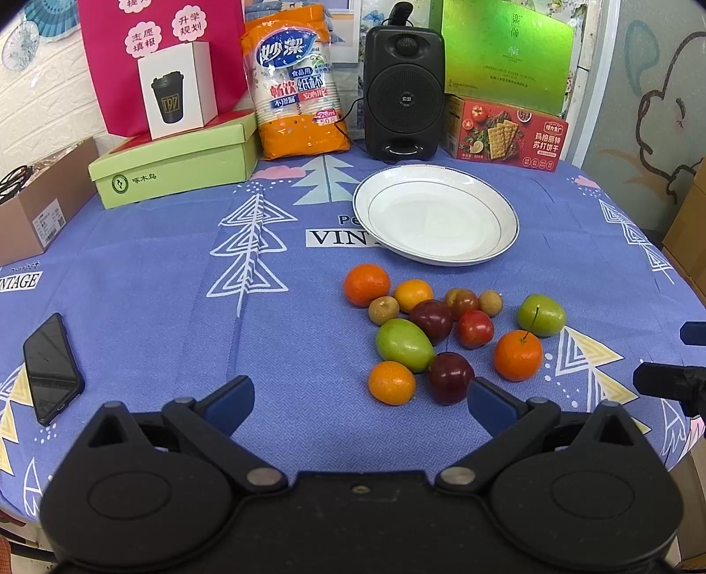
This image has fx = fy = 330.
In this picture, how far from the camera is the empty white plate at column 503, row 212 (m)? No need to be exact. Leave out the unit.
0.38

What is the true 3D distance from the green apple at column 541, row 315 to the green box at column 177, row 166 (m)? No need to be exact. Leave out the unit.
0.50

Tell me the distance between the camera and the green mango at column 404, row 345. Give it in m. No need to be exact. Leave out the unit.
0.23

